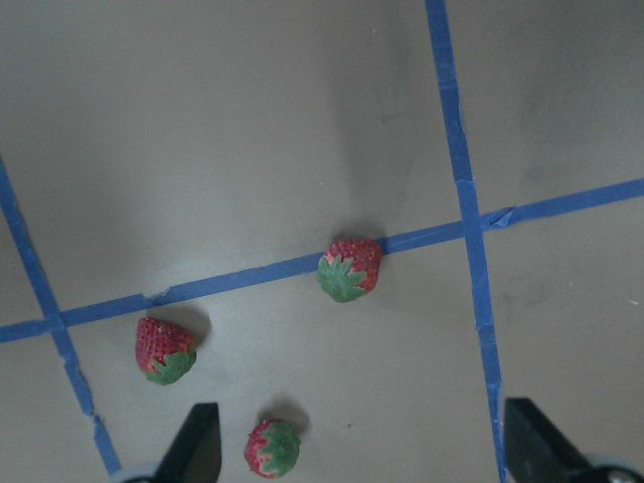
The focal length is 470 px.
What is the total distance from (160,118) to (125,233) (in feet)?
0.22

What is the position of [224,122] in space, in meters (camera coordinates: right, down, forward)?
(-0.051, -0.063, 0.242)

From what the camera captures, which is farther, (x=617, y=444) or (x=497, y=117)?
(x=617, y=444)

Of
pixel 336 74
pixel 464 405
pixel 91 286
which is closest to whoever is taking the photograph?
pixel 336 74

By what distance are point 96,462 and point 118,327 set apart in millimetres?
95

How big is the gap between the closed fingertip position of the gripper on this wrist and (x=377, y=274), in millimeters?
96

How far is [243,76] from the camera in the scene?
23.6 centimetres

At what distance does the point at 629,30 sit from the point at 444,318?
6.98 inches

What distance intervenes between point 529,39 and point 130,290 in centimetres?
25.1

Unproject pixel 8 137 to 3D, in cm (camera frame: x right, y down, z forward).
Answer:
(-16.3, -5.5, 24.1)

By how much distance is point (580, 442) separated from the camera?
296 mm

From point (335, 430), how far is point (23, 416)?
0.19 m

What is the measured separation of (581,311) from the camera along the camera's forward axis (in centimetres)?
27.3

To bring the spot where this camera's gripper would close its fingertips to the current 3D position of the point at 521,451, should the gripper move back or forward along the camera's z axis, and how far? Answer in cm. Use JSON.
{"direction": "back", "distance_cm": 2.7}

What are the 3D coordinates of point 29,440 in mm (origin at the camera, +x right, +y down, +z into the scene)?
(-182, 122, 287)

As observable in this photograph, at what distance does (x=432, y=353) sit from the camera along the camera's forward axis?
0.28m

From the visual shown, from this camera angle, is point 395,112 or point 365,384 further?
point 365,384

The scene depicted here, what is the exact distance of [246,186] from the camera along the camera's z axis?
0.822 ft

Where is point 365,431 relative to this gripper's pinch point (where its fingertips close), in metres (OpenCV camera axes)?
(0.014, 0.059, 0.131)

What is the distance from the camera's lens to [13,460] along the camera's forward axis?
0.29m

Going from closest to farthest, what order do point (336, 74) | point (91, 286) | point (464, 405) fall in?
point (336, 74) → point (91, 286) → point (464, 405)

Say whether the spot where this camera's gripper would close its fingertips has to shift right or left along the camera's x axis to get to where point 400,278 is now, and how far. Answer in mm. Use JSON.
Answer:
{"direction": "right", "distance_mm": 32}

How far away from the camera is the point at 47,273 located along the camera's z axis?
26.0 centimetres

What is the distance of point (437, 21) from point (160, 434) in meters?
0.28

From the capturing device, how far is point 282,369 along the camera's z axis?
0.916 ft

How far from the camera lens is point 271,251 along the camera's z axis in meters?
0.26
